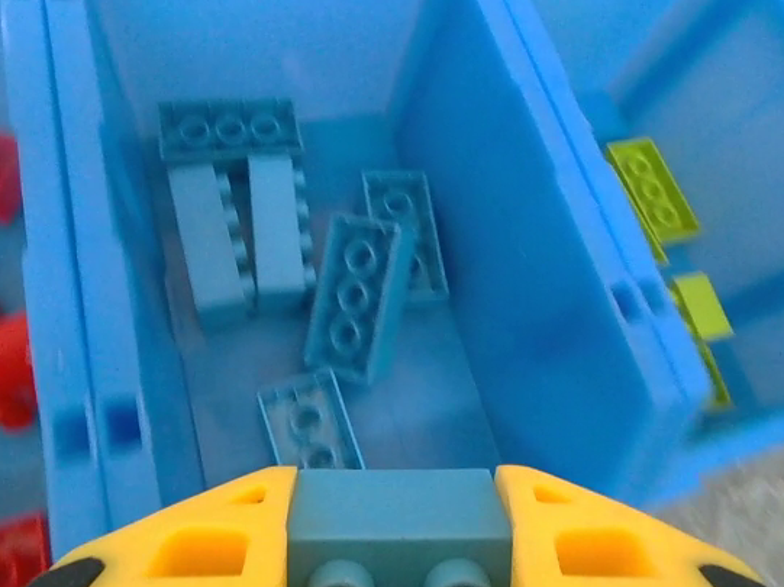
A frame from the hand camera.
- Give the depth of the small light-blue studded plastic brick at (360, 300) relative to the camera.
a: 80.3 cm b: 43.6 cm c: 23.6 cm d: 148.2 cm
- c
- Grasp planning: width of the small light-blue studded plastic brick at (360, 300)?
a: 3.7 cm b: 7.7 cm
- a
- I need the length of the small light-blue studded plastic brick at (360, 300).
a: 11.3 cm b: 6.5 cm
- b
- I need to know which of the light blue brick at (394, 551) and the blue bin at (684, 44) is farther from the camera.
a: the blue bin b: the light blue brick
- a
